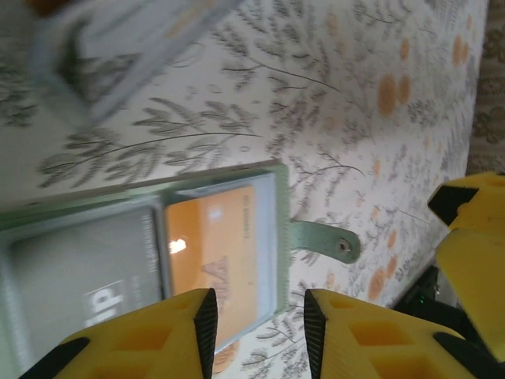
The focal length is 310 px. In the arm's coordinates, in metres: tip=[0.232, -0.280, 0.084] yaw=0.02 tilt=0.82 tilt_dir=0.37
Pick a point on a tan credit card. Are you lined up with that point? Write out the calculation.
Tan credit card: pixel (211, 228)
Where the gripper would land if it went straight down: (160, 249)
Offset right in the picture ~ 0.027 m
Offset up in the picture ~ 0.003 m
Picture right, in the arm's axes = (cos(yaw), sin(yaw)) = (cos(0.02), sin(0.02)) = (1.000, 0.020)
Picture up, in the arm's axes = (-sin(yaw), cos(yaw)) = (-0.020, 1.000)
Move = offset right * picture right + offset up * picture up = 0.027 * (1.000, 0.020) + 0.003 * (-0.020, 1.000) = (0.027, 0.004) m
Goal = tip + move = (0.232, -0.280) + (0.027, 0.004) = (0.259, -0.276) m
Distance to move = sqrt(0.027**2 + 0.004**2) = 0.027 m
Lined up (within 0.02 m)? 0.027 >= 0.02, so no
